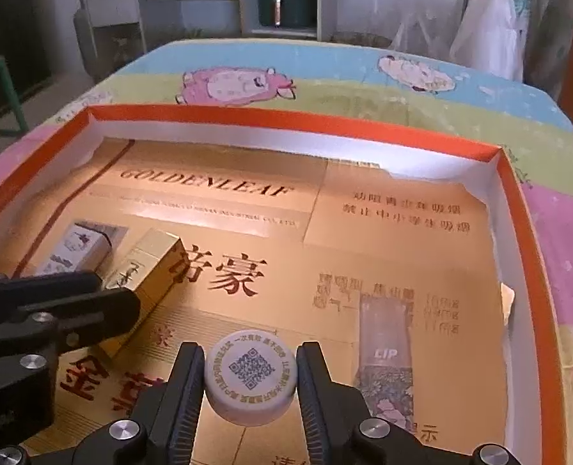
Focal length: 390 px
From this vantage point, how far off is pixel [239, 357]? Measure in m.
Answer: 0.115 m
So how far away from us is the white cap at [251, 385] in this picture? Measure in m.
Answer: 0.109 m
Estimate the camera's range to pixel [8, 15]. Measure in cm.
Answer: 180.5 cm
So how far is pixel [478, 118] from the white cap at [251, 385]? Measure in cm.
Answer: 32.7 cm
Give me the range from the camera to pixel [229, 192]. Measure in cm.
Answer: 22.9 cm
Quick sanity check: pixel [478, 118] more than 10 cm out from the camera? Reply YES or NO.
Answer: YES
